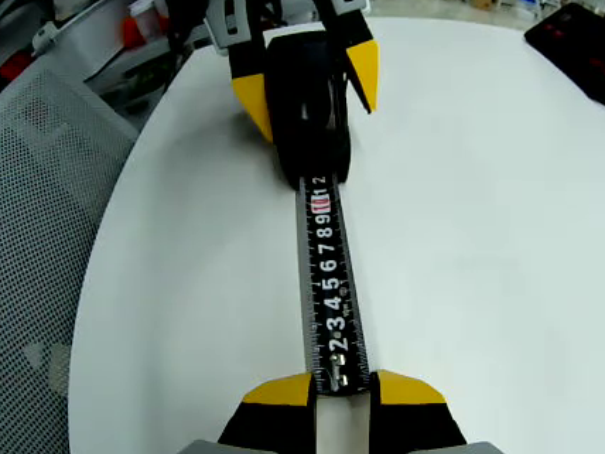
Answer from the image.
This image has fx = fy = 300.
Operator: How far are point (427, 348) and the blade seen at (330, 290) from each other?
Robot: 2.2 in
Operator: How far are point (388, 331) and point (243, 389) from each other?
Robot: 3.0 in
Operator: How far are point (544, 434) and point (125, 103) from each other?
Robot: 66.7 in
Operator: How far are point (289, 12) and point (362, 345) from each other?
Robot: 42.3 in
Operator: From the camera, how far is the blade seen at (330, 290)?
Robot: 5.5 in
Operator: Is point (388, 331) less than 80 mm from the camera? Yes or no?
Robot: no
